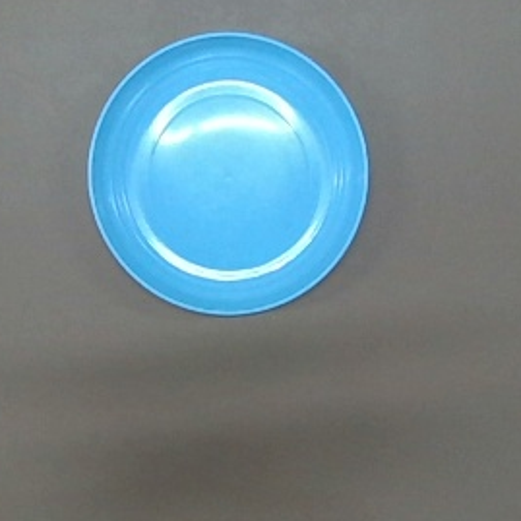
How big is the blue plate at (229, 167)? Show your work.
True span ≈ 19.8 cm
Opposite edges: (228, 33), (228, 314)
Span in pixels = 314 − 33 = 281 px
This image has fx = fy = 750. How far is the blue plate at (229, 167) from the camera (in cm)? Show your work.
Depth = focal length × true span / span in pixels = 750 × 19.8 / 281 = 52.8 cm
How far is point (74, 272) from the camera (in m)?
0.56
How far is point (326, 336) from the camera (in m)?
0.57
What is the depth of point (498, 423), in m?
0.58
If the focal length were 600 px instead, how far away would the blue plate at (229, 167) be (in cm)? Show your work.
Depth = focal length × true span / span in pixels = 600 × 19.8 / 281 = 42.3 cm
